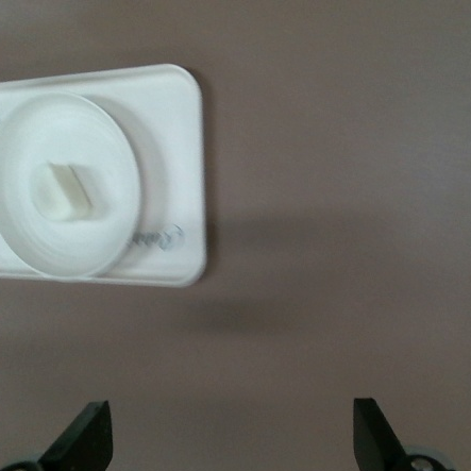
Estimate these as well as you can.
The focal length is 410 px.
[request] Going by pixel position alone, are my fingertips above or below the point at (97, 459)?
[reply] above
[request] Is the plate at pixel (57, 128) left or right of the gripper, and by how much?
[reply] 20.9 cm left
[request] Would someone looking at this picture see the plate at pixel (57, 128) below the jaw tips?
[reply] no
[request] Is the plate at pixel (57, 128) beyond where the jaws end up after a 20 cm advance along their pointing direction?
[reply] yes
